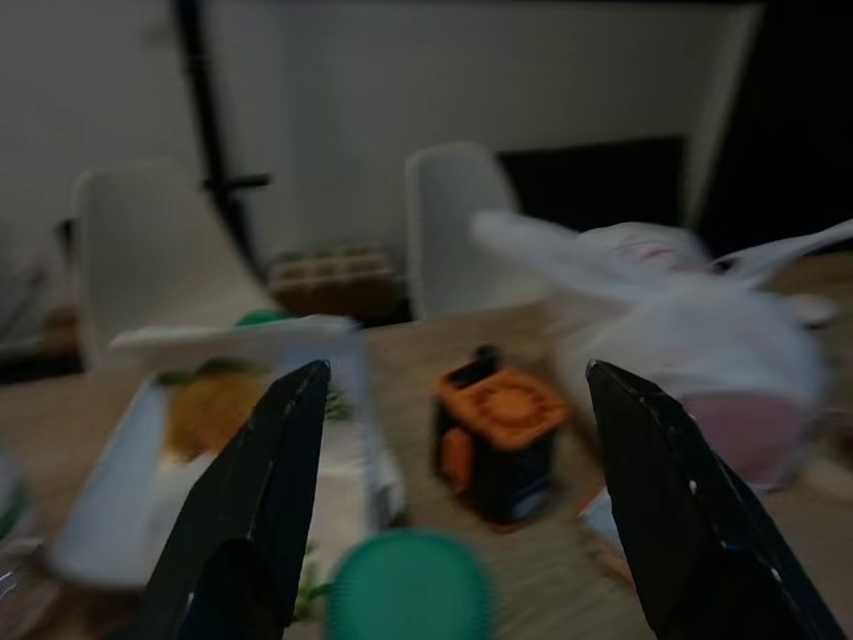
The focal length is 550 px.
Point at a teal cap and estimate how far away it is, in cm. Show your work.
Pixel: (409, 587)
Edges: (332, 584), (491, 584)
Apparent size = 491 - 332 = 159 px
Real size ≈ 3.0 cm
Depth = focal length · real size / apparent size = 550 · 3.0 / 159 = 10.4 cm
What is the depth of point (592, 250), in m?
0.432
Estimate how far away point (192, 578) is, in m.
0.062
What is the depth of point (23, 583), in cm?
28.0
